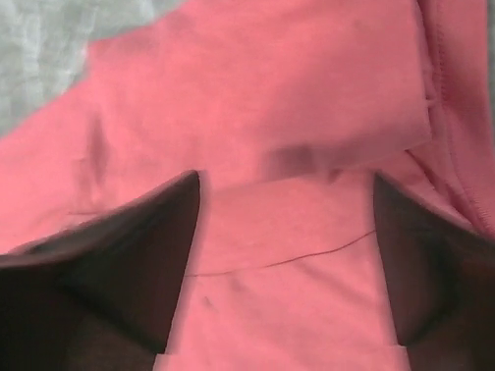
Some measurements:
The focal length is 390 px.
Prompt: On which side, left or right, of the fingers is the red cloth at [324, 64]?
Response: Right

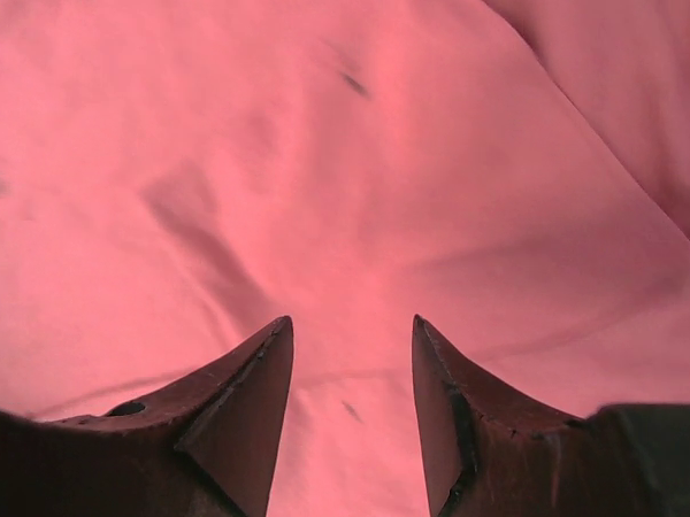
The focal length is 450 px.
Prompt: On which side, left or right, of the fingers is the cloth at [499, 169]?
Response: Right

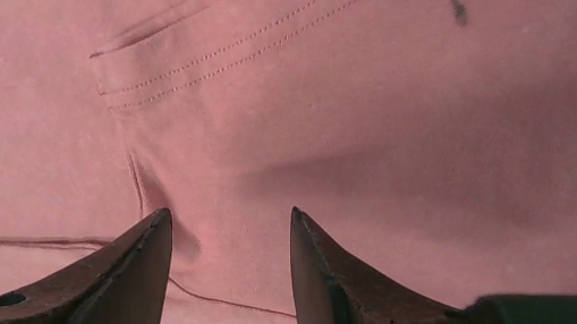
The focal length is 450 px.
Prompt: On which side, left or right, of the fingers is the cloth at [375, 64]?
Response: Right

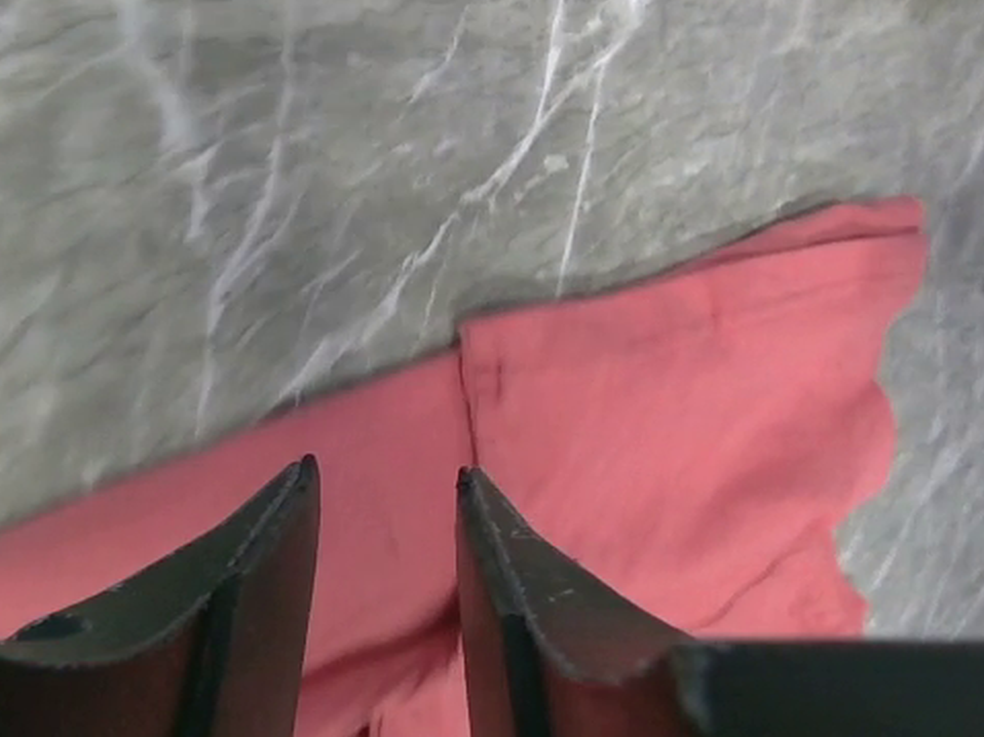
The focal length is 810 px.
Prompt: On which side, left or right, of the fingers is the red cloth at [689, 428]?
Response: Right

